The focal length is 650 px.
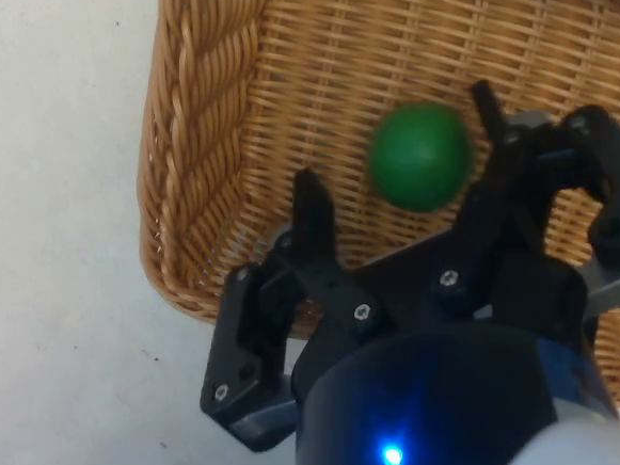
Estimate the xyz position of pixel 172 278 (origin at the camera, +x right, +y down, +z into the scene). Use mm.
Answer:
(-57, 19, 271)

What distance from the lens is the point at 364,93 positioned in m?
0.28

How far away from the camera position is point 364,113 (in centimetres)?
28.7

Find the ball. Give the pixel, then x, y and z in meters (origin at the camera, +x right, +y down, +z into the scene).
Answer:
(419,155), at (0.044, -0.031, 0.257)

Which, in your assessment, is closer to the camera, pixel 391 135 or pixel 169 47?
pixel 169 47

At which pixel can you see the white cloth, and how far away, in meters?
(51, 182), 0.315 meters

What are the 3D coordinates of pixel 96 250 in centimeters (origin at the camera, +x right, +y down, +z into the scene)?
(-10.8, 0.9, 33.3)

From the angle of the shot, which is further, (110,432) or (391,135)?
(110,432)

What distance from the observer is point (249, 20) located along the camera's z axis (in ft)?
0.85

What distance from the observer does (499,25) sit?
10.65 inches

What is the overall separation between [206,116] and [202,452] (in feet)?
0.77

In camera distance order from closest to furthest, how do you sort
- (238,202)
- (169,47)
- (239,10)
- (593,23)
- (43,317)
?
1. (169,47)
2. (239,10)
3. (593,23)
4. (238,202)
5. (43,317)

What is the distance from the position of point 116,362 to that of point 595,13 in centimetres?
29.6

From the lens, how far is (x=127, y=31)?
0.28 metres

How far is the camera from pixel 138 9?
10.90 inches

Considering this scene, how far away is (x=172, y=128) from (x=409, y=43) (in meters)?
0.11

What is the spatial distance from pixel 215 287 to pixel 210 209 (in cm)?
3.5

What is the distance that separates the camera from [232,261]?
29.5 cm

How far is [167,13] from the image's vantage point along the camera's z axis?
0.22 m
